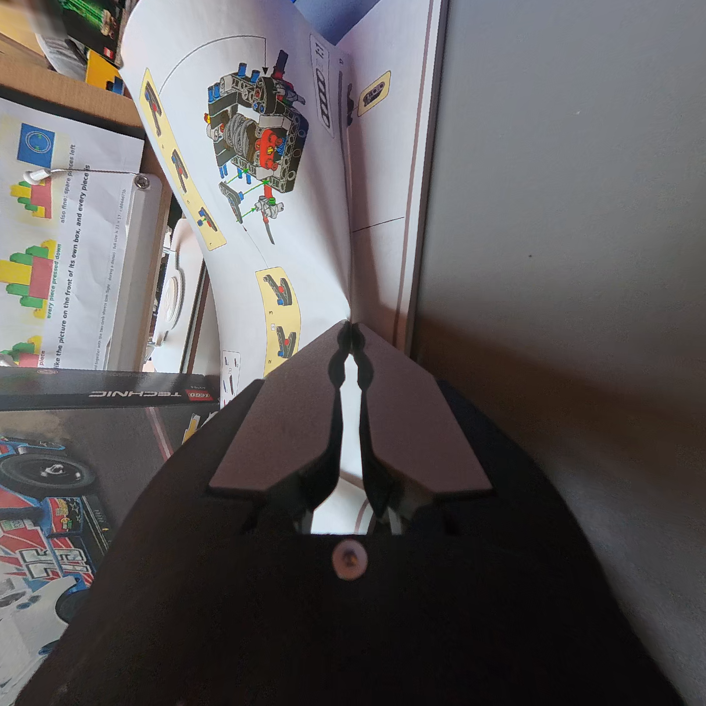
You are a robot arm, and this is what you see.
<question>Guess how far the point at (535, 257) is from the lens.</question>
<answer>10.3 centimetres.</answer>
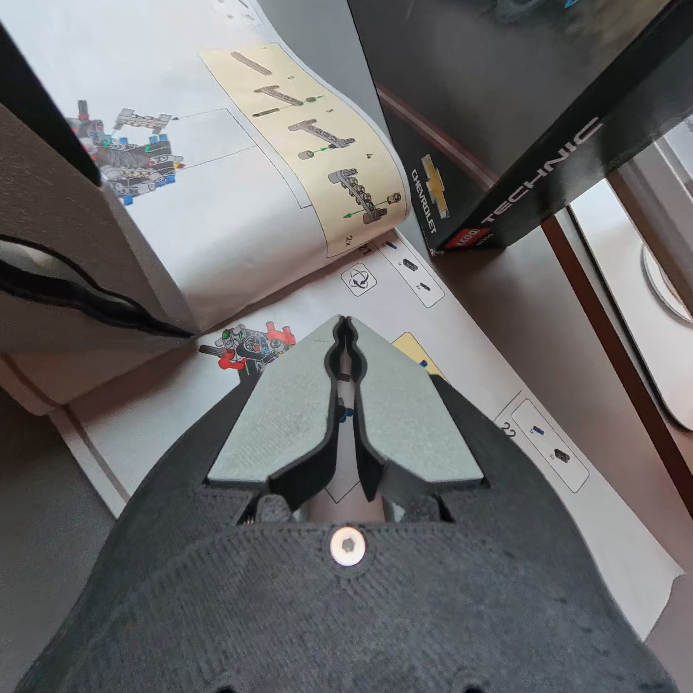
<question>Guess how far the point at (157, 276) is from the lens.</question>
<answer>9.9 centimetres.</answer>
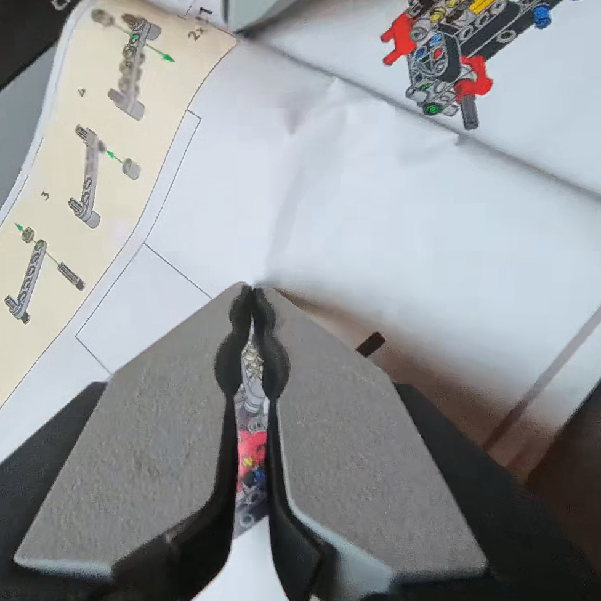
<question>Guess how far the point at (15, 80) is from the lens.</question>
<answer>20.7 centimetres.</answer>
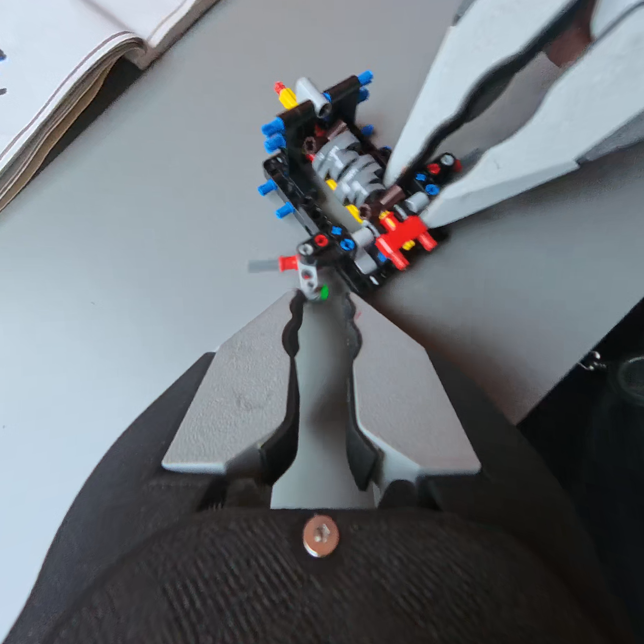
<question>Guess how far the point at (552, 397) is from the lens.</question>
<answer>19.9 centimetres.</answer>
